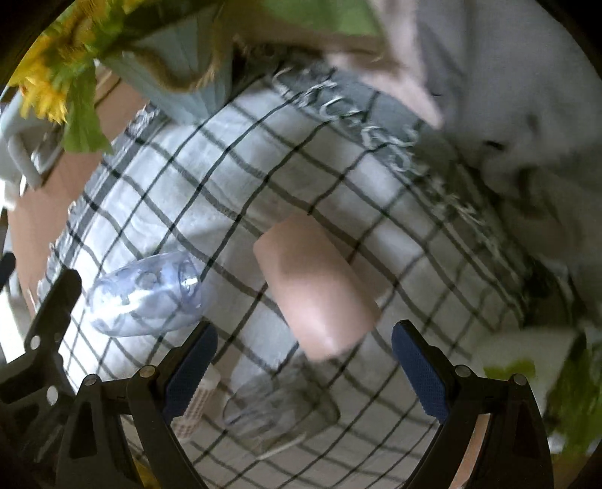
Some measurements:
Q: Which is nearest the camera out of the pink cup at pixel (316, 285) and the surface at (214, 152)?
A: the pink cup at pixel (316, 285)
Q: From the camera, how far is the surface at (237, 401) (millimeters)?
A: 209 mm
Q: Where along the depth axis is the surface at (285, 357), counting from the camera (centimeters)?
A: 22.3 cm
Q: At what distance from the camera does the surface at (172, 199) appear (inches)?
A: 8.6 in
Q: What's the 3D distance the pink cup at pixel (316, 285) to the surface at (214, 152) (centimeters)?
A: 18.8 cm
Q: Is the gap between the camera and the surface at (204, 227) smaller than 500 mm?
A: yes
